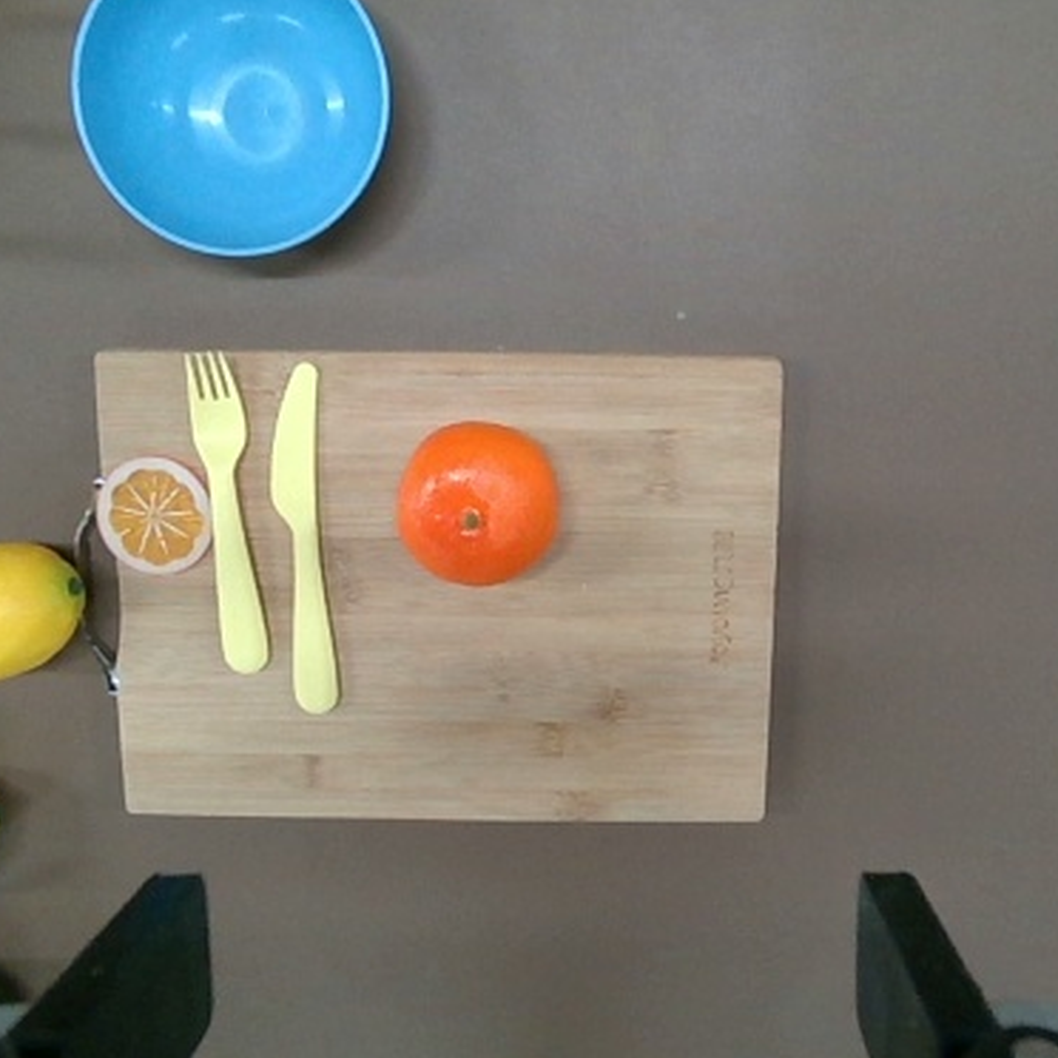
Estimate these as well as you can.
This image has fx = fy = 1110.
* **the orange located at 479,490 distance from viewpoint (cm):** 47.9
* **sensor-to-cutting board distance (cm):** 55.2
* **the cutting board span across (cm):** 32.1
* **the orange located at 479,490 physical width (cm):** 7.1
